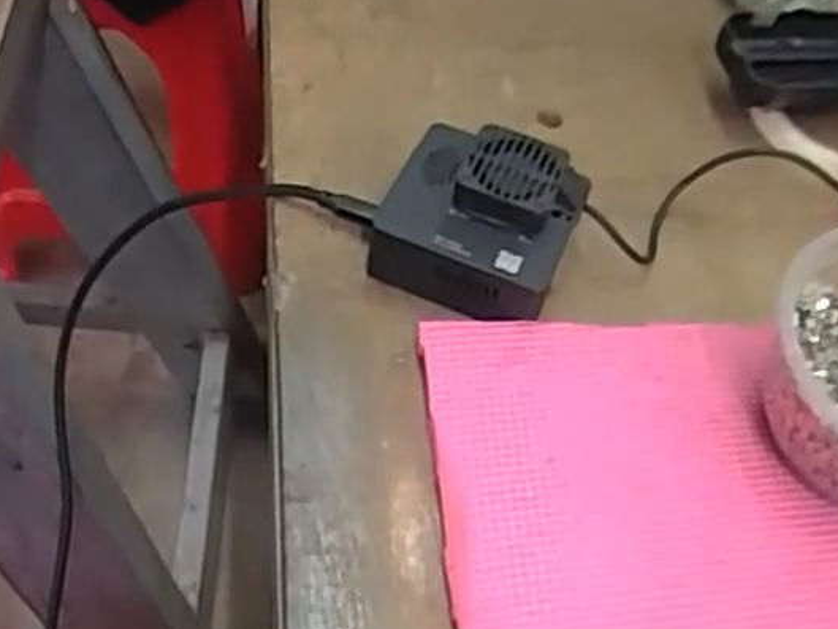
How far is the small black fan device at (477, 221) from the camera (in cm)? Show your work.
Edges: (389, 186), (562, 255)
True span ≈ 8.0 cm
Apparent span = √((562 − 389)² + (255 − 186)²) = 186 px
Focal length ≈ 1000 px
Depth = focal length × true span ÷ apparent span = 1000 × 8.0 ÷ 186 = 43.0 cm
